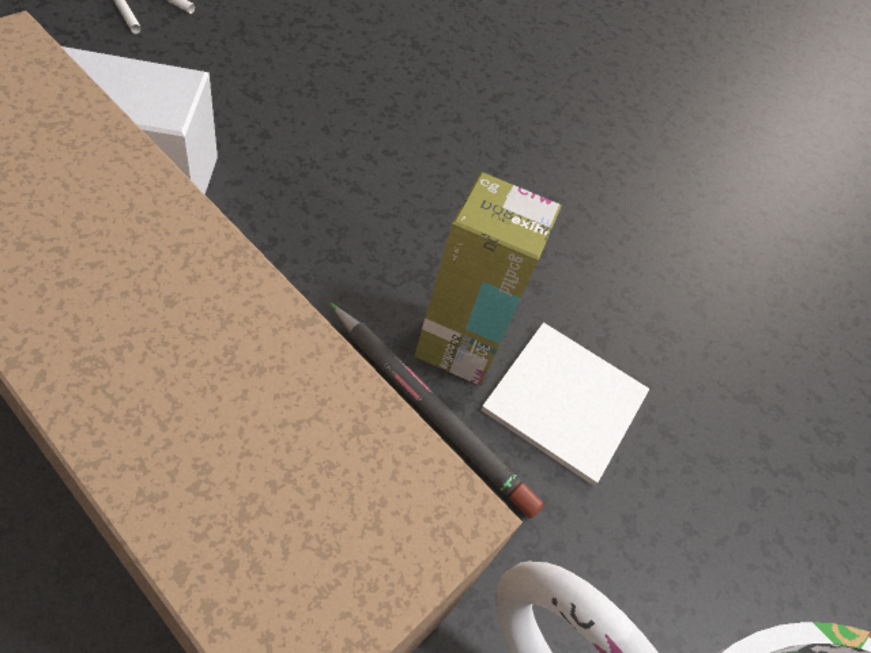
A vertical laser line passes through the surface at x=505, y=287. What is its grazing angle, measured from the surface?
0°
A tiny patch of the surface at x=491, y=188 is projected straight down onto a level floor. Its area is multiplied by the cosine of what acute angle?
0°
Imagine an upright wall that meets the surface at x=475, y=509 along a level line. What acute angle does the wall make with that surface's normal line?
0°
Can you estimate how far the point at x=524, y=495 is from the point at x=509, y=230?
9.2 centimeters
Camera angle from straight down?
36°
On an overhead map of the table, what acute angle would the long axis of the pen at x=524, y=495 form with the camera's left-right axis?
46°
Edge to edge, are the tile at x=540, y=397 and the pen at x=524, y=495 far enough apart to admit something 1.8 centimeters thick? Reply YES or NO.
NO
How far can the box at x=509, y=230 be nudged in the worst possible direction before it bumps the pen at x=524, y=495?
0.7 centimeters
